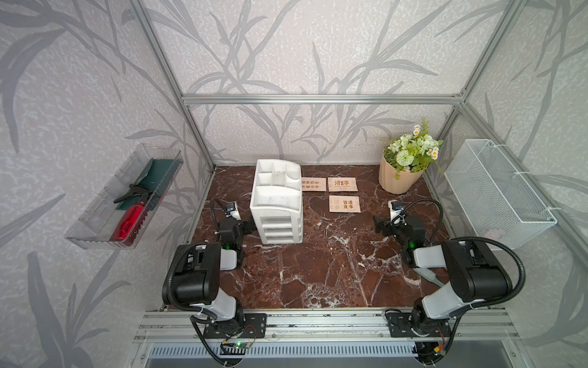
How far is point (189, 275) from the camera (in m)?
0.471
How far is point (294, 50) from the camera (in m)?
0.840
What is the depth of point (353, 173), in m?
1.192
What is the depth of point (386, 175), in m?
1.041
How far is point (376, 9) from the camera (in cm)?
74.4
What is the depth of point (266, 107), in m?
1.011
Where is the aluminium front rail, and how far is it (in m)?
(356, 326), 0.763 m
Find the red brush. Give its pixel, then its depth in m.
(130, 226), 0.591 m
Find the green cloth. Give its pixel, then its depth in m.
(156, 178), 0.744 m
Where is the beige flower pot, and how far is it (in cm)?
(388, 182), 103.9 cm
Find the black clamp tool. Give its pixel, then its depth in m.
(145, 193), 0.667 m
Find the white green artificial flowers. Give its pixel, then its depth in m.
(413, 152), 0.842 m
